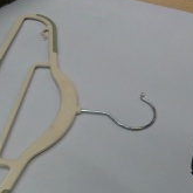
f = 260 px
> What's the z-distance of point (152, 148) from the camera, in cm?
Close to 24.4 cm.
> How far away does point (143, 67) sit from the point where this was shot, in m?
0.330 m.
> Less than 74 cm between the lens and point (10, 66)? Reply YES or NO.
YES.
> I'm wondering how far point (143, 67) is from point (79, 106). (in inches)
4.1 in
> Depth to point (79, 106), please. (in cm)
I'd say 27.6 cm.
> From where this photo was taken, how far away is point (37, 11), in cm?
Maybe 44.4 cm.
